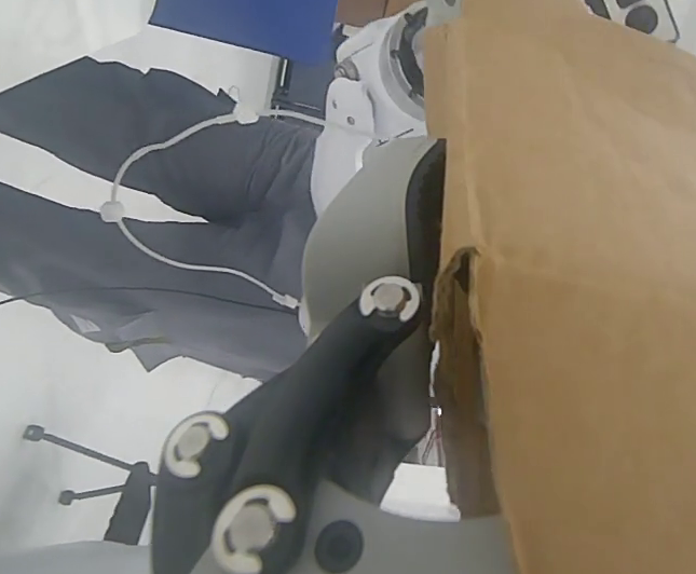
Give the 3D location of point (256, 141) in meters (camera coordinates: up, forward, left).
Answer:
(0.252, 0.919, 0.161)

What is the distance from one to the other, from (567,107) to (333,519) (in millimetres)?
80

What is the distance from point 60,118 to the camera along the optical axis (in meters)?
0.949

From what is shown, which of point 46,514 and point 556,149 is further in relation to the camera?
point 46,514

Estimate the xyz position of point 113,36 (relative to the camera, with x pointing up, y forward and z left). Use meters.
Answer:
(0.231, 0.489, 0.219)

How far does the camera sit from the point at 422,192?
107mm

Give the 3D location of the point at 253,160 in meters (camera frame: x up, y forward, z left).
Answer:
(0.218, 0.915, 0.164)

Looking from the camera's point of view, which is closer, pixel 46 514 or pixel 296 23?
pixel 296 23

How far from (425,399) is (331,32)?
0.639 meters

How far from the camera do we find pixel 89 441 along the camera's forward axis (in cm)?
256.3

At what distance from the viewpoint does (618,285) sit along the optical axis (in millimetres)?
70

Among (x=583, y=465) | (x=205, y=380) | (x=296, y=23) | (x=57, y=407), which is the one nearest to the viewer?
(x=583, y=465)

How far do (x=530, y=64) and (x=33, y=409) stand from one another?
2320 mm

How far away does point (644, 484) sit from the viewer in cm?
6.0

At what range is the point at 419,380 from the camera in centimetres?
9.2

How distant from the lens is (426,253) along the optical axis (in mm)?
103

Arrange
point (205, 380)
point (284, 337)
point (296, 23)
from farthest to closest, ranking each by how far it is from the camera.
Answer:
point (205, 380), point (284, 337), point (296, 23)

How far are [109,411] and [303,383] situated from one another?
287.3 centimetres

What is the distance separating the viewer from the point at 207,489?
0.076 meters

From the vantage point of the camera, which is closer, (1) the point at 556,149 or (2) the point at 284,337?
(1) the point at 556,149

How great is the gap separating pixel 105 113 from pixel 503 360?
1027 mm

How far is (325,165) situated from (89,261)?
2.022ft

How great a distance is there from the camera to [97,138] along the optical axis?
3.112ft
